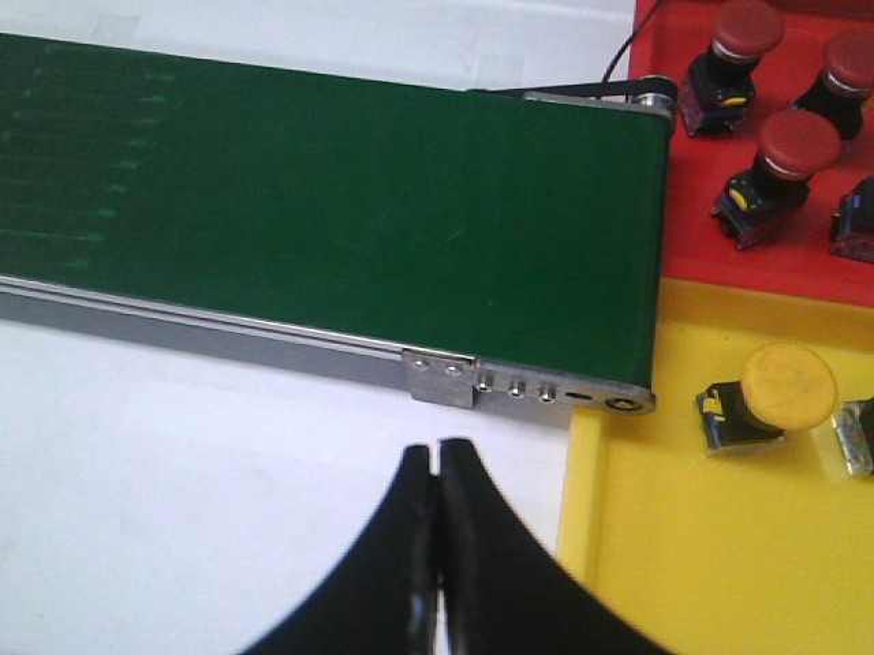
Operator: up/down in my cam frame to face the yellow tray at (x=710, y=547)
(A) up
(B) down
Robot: (B)
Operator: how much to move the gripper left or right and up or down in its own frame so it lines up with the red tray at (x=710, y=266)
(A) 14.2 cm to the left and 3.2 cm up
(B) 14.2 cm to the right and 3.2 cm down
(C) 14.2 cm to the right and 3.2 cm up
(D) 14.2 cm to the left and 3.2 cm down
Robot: (B)
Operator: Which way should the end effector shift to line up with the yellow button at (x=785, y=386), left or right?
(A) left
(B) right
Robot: (B)
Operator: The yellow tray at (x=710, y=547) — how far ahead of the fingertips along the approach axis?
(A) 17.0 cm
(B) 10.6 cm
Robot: (A)
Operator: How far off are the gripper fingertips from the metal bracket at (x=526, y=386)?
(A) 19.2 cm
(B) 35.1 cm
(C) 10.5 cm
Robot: (A)
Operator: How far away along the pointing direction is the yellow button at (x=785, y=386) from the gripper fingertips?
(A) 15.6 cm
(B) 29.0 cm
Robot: (A)
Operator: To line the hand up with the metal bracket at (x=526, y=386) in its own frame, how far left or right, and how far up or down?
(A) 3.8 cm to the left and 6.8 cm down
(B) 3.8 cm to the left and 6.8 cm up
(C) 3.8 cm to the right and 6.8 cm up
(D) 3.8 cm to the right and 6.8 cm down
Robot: (D)
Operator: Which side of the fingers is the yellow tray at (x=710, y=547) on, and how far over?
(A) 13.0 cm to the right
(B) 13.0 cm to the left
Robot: (A)
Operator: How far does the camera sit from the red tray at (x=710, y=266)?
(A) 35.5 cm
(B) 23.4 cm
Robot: (A)
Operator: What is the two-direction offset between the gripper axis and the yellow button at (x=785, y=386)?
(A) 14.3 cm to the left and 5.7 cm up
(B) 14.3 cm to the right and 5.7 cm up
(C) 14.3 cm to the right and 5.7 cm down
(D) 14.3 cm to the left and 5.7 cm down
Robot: (C)
